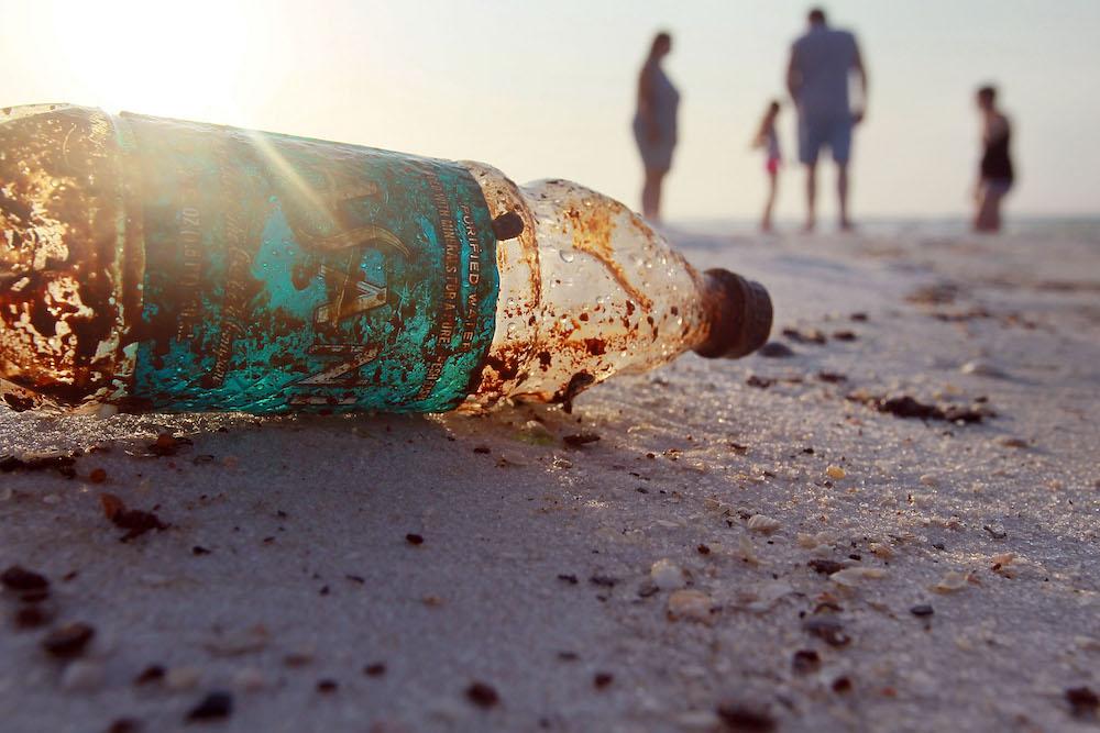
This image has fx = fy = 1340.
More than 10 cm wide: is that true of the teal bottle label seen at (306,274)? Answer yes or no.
no

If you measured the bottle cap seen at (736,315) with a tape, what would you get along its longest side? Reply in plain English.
The longest measurement of the bottle cap seen at (736,315) is around 2.9 cm.

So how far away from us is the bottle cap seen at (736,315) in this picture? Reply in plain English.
Along the camera's viewing axis, the bottle cap seen at (736,315) is 45.4 cm out.

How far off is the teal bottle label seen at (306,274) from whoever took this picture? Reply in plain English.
The teal bottle label seen at (306,274) appears at a camera distance of 36.1 cm.

